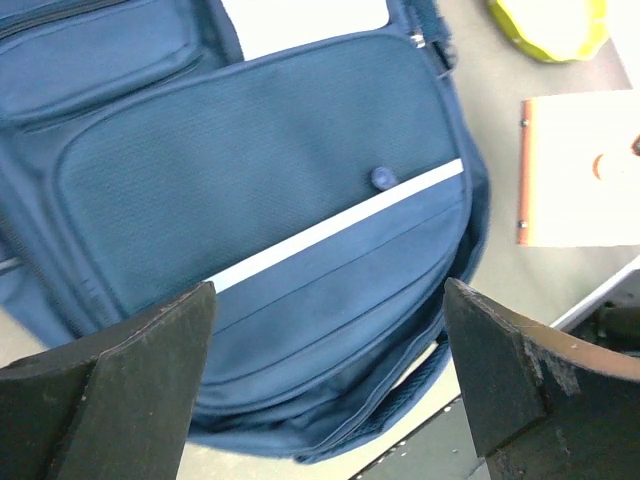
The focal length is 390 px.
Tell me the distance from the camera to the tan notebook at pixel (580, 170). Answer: 0.266 metres
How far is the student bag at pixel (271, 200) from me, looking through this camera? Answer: 0.218 metres
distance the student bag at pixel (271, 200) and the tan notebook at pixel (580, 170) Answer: 0.213 metres
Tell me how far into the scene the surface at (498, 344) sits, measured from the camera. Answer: 0.100 metres
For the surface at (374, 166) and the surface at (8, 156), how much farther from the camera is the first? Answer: 0.057 metres
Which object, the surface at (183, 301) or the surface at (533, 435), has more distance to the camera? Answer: the surface at (183, 301)
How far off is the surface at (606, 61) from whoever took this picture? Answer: 0.515 metres
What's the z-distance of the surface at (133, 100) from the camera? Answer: 0.193 metres
